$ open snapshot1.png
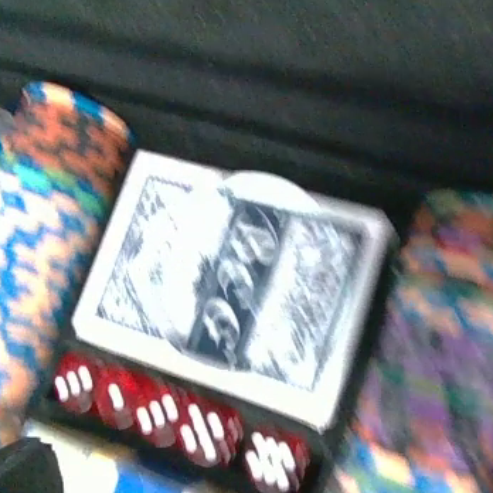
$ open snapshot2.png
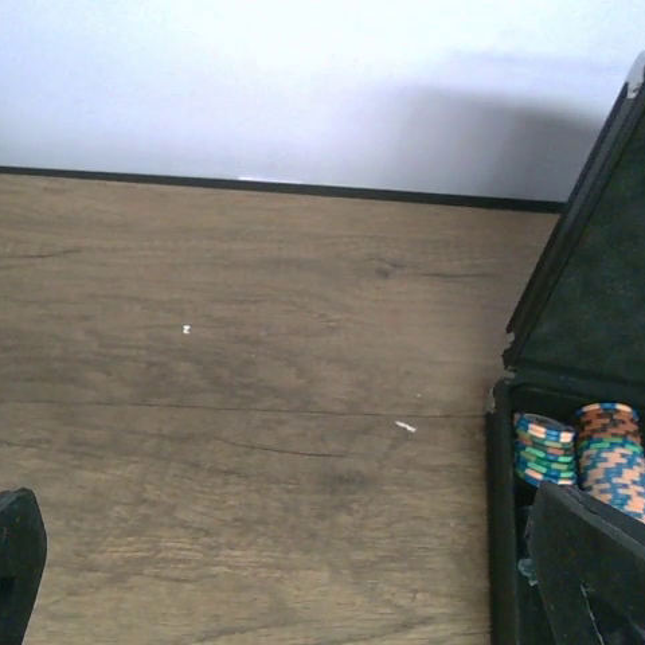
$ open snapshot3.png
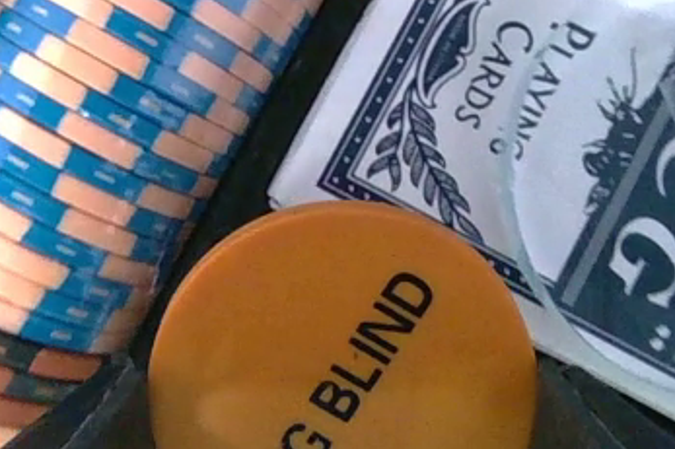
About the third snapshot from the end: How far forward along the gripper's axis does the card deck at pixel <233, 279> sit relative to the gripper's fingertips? 8.1cm.
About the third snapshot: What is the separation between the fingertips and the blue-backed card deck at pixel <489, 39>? 5.5cm.
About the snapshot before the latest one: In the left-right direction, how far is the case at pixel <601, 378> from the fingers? Right by 22.2cm.
